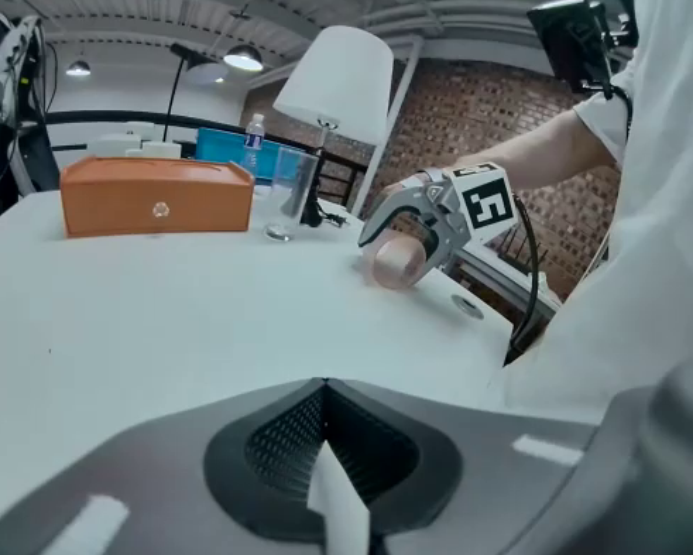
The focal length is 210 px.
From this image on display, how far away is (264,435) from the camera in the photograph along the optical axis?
2.32 inches

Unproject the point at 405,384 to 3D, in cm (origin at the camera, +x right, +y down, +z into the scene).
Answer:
(5.0, 8.9, 16.5)

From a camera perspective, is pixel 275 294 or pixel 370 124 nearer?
pixel 275 294

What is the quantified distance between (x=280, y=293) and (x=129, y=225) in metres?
0.208

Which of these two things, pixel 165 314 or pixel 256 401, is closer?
pixel 256 401

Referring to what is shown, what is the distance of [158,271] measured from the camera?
0.158 m

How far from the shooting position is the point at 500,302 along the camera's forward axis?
5.076 feet

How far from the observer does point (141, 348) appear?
0.099 meters

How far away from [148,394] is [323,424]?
100 millimetres

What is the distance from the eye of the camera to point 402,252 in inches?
11.93

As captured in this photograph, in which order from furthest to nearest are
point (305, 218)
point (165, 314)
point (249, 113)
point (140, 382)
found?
1. point (249, 113)
2. point (305, 218)
3. point (165, 314)
4. point (140, 382)

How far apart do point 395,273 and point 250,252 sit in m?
0.203

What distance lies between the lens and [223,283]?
0.606 ft

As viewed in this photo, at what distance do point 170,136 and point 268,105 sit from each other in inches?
86.84

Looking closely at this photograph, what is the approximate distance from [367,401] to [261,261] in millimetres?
206

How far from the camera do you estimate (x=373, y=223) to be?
0.938 feet

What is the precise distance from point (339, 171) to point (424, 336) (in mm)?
2489

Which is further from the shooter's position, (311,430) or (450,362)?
(450,362)

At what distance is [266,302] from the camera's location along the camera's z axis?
0.186m

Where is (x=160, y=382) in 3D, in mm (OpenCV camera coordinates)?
(-108, 63, 90)

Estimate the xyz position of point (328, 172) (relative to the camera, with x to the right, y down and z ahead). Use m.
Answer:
(-0.202, -1.249, 2.373)

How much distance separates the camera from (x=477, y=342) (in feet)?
0.871

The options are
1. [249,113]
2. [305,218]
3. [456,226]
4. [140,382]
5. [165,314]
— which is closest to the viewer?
[140,382]
